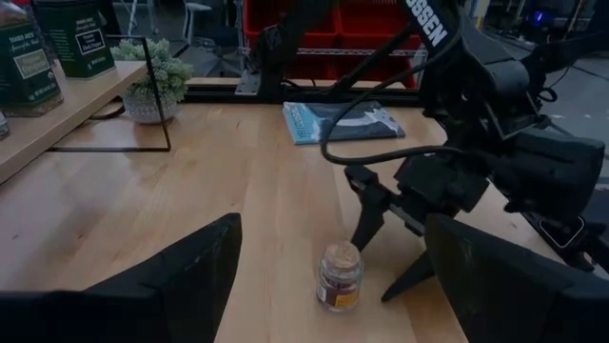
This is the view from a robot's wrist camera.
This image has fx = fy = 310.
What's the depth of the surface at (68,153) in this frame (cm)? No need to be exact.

~49 cm

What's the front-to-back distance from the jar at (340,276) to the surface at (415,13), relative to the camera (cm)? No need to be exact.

~7 cm

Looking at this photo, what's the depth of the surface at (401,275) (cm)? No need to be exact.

~29 cm

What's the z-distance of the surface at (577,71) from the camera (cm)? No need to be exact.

~395 cm

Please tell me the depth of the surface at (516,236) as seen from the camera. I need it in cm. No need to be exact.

~37 cm

